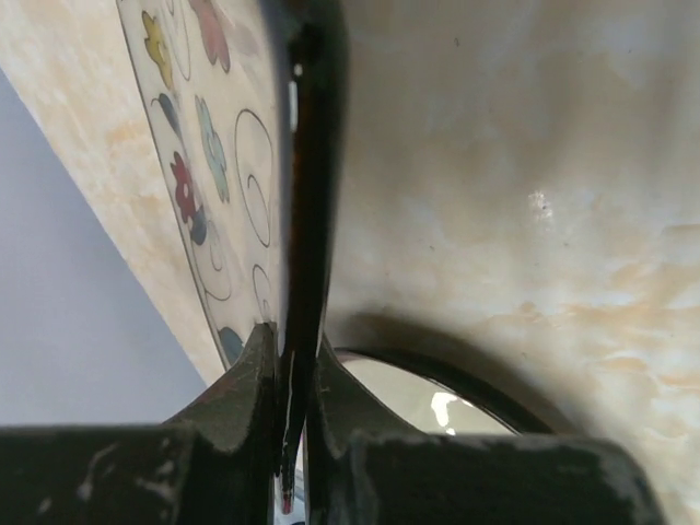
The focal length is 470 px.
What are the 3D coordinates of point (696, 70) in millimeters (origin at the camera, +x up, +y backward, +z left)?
(43, -113, -77)

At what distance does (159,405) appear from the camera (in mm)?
560

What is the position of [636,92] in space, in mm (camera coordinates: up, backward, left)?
(42, -122, -70)

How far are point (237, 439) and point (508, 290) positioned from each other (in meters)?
0.141

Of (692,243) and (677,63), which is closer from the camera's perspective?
(677,63)

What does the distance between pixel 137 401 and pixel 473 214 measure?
0.505 metres

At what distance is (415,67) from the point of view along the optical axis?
0.153 meters

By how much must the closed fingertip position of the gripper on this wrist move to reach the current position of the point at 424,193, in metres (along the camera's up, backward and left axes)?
(0.047, -0.032, -0.046)

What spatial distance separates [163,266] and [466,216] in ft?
0.981

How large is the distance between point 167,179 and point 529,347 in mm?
225

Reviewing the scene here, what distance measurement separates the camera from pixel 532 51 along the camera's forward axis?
0.130m

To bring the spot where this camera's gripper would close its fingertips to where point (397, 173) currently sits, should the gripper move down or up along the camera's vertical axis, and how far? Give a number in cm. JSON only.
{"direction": "up", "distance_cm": 5.5}

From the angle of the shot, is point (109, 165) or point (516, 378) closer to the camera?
point (516, 378)

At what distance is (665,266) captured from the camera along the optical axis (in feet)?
0.470

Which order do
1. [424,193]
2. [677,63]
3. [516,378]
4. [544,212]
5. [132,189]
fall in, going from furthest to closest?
[132,189], [516,378], [424,193], [544,212], [677,63]

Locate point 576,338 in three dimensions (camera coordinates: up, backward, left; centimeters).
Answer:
(-2.7, -17.7, -8.1)

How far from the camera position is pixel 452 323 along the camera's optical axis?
21.3cm

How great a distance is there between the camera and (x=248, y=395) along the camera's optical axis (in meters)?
0.085

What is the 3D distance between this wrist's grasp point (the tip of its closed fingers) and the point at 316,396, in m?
0.061

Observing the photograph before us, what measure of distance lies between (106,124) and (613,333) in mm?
312

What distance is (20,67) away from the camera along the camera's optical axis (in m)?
0.341

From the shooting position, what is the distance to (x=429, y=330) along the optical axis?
0.226m

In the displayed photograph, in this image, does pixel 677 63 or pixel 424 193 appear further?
pixel 424 193

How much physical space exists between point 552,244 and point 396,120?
6.7 centimetres

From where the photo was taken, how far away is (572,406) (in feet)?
0.651

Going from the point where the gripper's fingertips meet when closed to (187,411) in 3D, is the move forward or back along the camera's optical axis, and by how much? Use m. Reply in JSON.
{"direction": "back", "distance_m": 0.069}

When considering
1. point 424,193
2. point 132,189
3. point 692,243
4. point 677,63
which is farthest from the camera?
point 132,189
